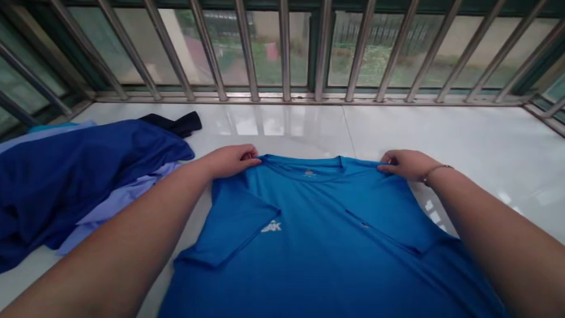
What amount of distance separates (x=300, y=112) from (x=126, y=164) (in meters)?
0.547

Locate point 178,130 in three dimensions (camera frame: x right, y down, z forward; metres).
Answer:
(-0.274, -0.104, 0.692)

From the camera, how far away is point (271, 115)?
0.871 meters

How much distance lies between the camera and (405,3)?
0.497 meters

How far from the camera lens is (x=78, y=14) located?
1.219 meters

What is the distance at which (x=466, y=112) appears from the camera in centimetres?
76.2

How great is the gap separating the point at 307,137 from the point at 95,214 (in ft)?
2.242

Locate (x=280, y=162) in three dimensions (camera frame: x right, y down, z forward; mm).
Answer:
(-3, 9, 599)

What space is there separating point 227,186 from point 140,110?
47.8cm

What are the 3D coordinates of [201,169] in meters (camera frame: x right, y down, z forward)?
(-0.136, 0.020, 0.457)

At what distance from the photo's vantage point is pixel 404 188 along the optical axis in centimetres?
54.1

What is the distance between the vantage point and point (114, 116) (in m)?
0.777

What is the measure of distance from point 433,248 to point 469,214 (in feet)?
0.476

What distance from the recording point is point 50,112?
75.2 centimetres

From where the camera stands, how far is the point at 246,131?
95.6 centimetres

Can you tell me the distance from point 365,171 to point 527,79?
71.4 centimetres

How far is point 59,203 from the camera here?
18.18 inches
